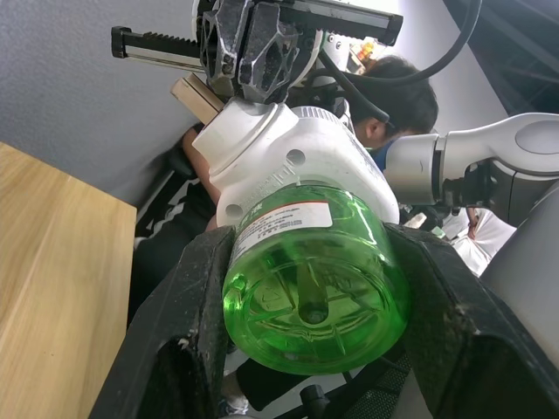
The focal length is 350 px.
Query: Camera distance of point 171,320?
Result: 2.4 in.
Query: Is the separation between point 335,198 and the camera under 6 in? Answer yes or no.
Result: Yes.
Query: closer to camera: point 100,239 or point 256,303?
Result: Point 256,303.
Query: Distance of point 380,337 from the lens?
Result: 3.2 in.
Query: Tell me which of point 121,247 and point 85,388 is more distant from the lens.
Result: Point 121,247.
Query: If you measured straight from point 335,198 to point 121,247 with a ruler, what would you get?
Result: 18.0 in.
